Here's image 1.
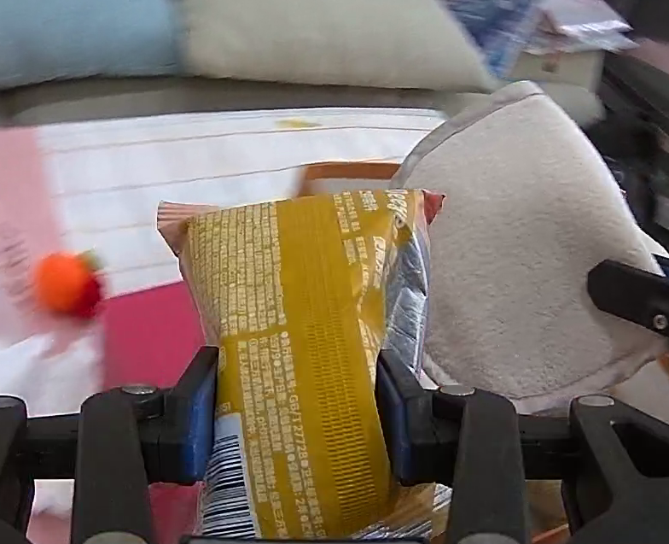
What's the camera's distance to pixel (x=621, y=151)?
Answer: I'd say 107.8 cm.
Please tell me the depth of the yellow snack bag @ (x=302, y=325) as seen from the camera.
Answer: Its depth is about 13.2 cm.
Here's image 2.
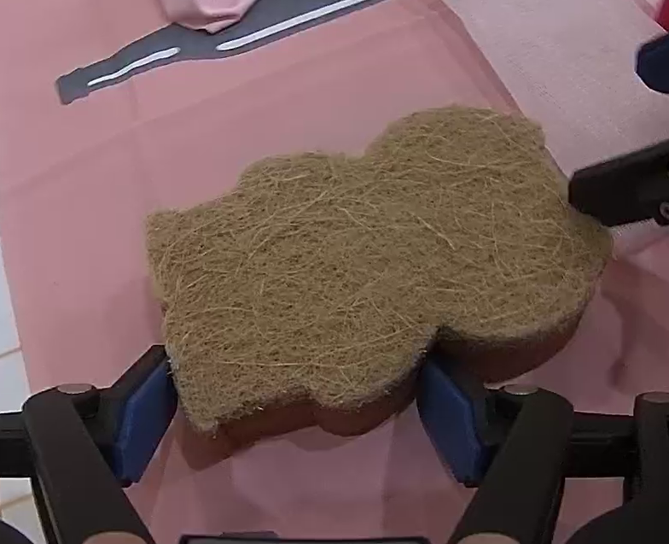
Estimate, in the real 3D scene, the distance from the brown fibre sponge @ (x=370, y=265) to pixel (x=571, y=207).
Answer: Just about 5.4 cm.
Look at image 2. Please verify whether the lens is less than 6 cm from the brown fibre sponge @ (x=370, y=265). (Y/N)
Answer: N
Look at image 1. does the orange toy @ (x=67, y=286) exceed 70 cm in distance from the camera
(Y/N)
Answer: N
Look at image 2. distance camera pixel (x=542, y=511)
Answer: Close to 7.1 cm.
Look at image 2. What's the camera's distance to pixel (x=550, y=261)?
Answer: Looks like 14.8 cm.
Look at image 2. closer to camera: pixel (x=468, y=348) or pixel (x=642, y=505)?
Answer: That would be pixel (x=642, y=505).
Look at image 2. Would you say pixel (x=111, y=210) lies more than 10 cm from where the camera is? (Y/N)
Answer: Y
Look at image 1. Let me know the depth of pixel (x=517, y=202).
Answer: About 22.3 cm from the camera.
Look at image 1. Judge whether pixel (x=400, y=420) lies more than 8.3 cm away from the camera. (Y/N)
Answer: Y
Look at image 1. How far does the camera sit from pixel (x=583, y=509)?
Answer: Approximately 8.0 cm.
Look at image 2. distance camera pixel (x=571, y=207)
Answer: Maybe 15.5 cm.
